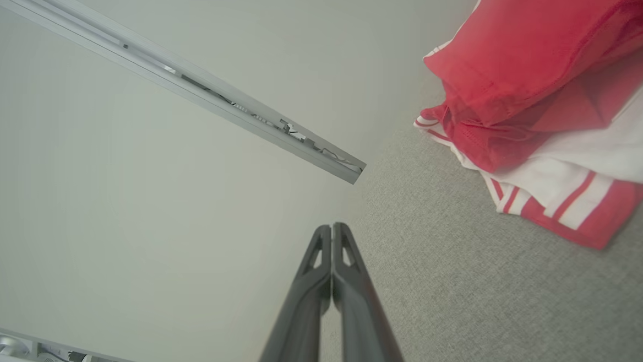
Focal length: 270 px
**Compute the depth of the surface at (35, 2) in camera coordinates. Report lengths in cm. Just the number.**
48.8

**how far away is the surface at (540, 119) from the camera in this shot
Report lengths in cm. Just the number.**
15.5

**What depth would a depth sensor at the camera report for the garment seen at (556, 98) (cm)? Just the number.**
14.6

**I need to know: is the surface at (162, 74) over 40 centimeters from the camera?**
Yes

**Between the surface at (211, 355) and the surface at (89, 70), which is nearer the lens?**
surface at (89, 70)

